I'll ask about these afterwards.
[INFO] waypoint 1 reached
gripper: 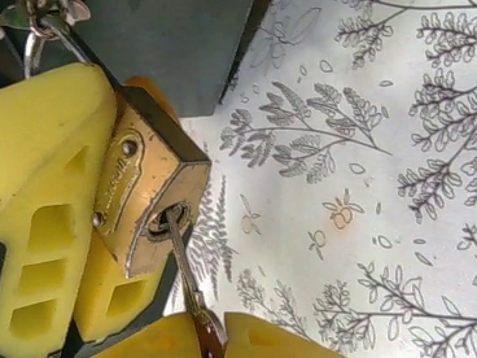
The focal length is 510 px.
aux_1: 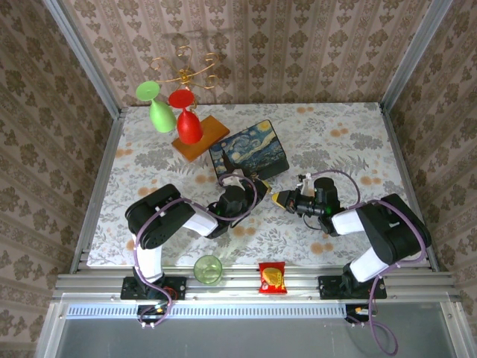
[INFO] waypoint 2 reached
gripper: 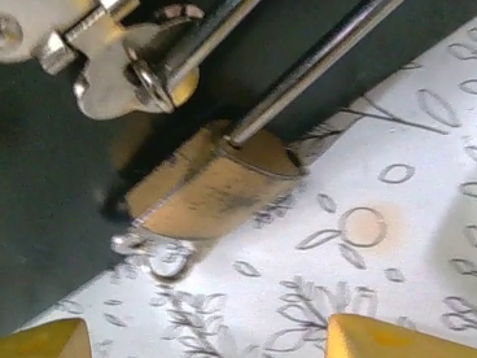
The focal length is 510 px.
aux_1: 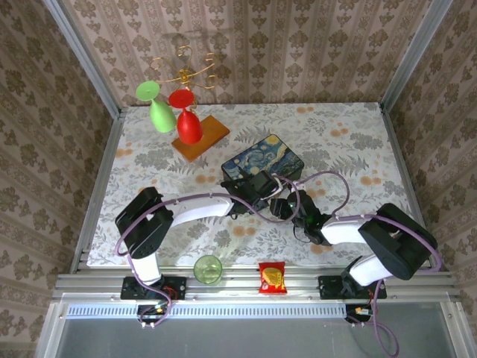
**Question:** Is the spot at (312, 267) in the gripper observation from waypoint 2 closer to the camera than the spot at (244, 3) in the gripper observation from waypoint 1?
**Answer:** Yes.

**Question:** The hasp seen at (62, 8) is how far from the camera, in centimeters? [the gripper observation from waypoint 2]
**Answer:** Approx. 6.3 cm.

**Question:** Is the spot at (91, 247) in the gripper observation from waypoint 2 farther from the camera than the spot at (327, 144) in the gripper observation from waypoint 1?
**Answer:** No.

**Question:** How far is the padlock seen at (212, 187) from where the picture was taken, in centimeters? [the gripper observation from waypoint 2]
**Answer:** Approx. 9.6 cm.

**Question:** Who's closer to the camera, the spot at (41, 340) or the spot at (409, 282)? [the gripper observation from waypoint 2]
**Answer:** The spot at (41, 340).

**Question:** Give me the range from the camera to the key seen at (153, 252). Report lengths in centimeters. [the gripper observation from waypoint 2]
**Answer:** Approx. 13.0 cm.

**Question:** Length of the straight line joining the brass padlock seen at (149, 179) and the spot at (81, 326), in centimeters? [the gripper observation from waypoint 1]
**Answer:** Approx. 5.1 cm.

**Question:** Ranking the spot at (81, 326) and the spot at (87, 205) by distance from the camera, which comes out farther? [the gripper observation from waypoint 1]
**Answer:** The spot at (81, 326).

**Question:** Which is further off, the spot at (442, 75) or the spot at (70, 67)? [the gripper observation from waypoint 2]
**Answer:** The spot at (442, 75).

